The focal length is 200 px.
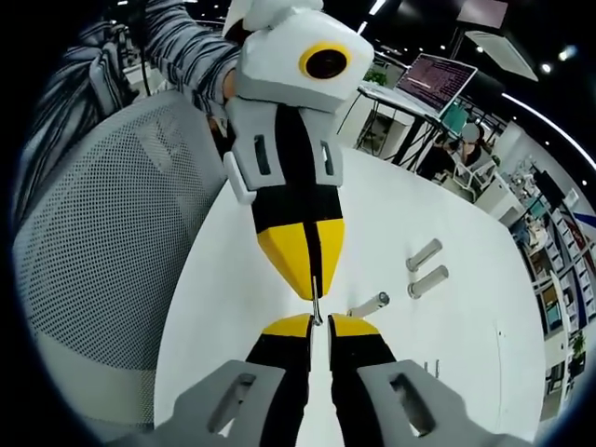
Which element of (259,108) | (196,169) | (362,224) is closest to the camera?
(259,108)

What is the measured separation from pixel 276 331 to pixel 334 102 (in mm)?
143

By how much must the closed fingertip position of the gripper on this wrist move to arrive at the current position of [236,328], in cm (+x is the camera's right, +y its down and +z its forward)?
(-7.7, 3.7, 4.1)

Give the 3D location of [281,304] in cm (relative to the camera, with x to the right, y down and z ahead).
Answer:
(-3.0, 8.2, 19.6)

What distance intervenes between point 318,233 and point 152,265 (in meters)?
0.193

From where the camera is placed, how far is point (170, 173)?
0.622 feet

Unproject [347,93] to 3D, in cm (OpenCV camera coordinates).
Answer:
(2.5, -8.8, 10.6)

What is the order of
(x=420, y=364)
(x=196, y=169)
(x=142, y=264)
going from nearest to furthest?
(x=142, y=264) → (x=420, y=364) → (x=196, y=169)

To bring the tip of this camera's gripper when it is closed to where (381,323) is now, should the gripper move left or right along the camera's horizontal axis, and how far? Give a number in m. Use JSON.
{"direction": "right", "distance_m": 0.083}

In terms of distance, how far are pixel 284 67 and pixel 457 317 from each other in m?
0.387

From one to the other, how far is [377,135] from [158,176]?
248.1 centimetres

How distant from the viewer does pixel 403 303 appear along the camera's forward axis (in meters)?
0.234

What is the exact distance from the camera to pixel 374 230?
30.6 cm

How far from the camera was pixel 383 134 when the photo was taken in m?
2.104

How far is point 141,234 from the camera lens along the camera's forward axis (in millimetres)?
152

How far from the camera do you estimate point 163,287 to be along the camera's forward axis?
17.8 centimetres

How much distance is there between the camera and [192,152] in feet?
0.721

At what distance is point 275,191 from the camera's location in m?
0.101

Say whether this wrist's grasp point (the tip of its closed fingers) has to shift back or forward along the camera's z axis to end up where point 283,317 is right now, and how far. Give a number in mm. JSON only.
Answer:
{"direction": "forward", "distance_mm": 62}

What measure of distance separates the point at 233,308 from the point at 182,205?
0.479 feet

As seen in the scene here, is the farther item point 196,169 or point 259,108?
point 196,169

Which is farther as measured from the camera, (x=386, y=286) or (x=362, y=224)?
(x=362, y=224)

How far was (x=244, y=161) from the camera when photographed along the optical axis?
0.314 feet

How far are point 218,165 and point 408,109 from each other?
48.0 centimetres

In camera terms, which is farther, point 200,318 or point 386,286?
point 386,286

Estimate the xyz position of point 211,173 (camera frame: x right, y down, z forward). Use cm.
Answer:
(-14.9, -8.2, 26.5)

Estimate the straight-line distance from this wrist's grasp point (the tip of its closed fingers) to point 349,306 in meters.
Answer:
0.103
